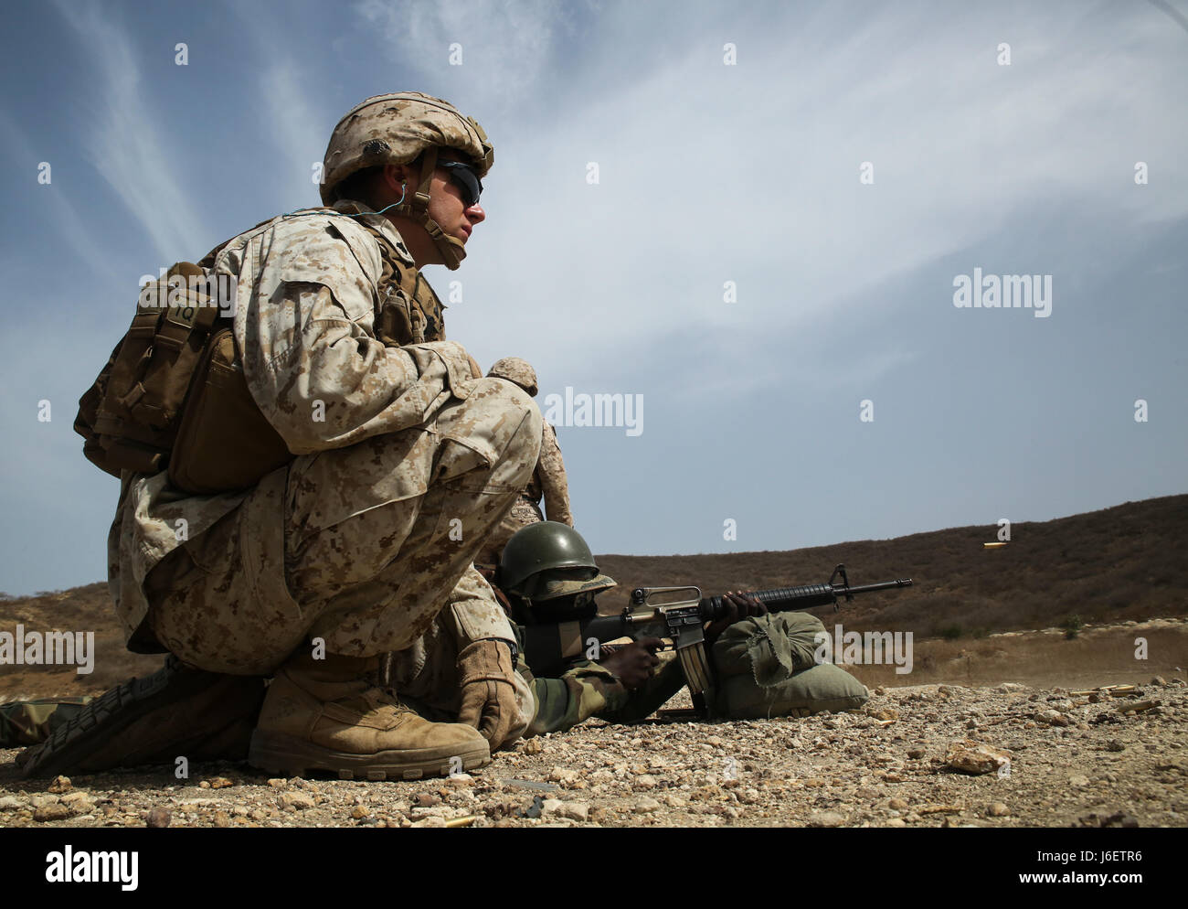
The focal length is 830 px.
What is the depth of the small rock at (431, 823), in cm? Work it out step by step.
Endpoints: (412, 823), (446, 823)
Physical size ≈ 8.4 cm
Size in pixels = 446 - 412 = 34 px
Distance from the camera = focal length × physical size / size in pixels = 830 × 8.4 / 34 = 205.1 cm
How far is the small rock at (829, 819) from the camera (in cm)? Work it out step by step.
Endpoints: (808, 820), (845, 820)
Physical size ≈ 8.5 cm
Size in pixels = 845 - 808 = 37 px
Distance from the camera = focal length × physical size / size in pixels = 830 × 8.5 / 37 = 190.7 cm
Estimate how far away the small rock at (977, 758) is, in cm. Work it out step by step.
Endpoints: (946, 754), (1010, 767)
Physical size ≈ 18.2 cm
Size in pixels = √((1010 - 946)² + (767 - 754)²) = 65 px
Distance from the camera = focal length × physical size / size in pixels = 830 × 18.2 / 65 = 232.4 cm
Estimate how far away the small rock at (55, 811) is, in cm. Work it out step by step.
Endpoints: (32, 815), (71, 810)
Physical size ≈ 10.1 cm
Size in pixels = √((71 - 32)² + (815 - 810)²) = 39 px
Distance from the camera = focal length × physical size / size in pixels = 830 × 10.1 / 39 = 214.9 cm
